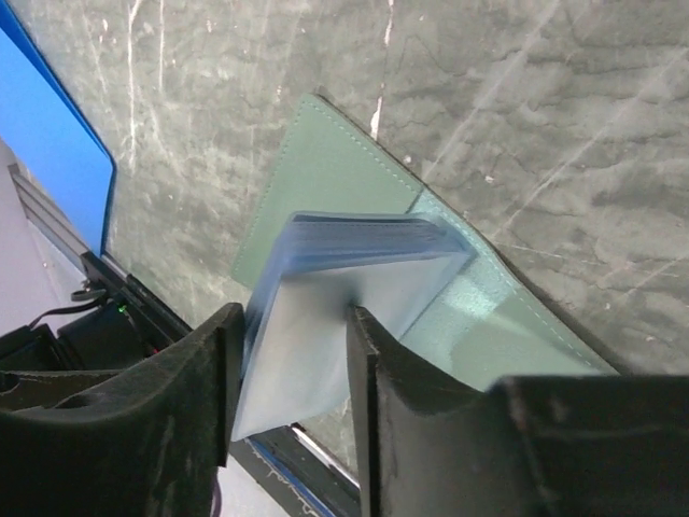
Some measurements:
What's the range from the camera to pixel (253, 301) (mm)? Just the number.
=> 135
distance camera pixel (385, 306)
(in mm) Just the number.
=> 155
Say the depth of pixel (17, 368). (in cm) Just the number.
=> 32.8
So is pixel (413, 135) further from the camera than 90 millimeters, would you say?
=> Yes.
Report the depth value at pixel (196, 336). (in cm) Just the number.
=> 11.0
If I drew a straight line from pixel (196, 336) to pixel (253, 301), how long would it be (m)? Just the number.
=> 0.027
